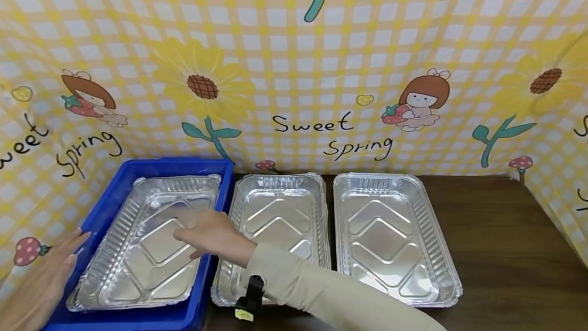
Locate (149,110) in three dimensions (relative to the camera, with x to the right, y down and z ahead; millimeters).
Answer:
(-282, -121, 567)

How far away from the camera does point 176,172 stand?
0.73 meters

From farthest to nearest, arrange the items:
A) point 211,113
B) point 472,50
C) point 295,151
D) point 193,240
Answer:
point 295,151
point 211,113
point 472,50
point 193,240

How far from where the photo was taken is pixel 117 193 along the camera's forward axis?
0.63 metres

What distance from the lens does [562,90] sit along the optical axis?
0.52m

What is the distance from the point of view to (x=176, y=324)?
0.41 meters

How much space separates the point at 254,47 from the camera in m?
0.42

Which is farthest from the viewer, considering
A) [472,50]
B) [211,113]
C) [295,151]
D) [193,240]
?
[295,151]

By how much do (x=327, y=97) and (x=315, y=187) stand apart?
0.25 metres

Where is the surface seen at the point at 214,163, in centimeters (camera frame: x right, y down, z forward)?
(-18.1, -0.5, 66.3)

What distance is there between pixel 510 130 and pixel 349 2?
488 millimetres

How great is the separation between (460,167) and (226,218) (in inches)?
23.49

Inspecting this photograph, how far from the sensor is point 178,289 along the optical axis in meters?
0.54

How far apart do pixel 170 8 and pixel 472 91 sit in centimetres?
52.0

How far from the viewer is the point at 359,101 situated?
514mm

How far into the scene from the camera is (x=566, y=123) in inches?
21.98

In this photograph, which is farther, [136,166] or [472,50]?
[136,166]

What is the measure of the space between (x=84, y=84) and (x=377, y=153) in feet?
1.98

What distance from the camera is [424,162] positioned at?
2.268ft

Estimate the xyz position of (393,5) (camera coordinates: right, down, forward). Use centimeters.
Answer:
(14.0, -24.9, 38.0)

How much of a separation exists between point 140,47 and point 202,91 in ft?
0.39

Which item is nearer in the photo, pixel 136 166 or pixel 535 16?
pixel 535 16
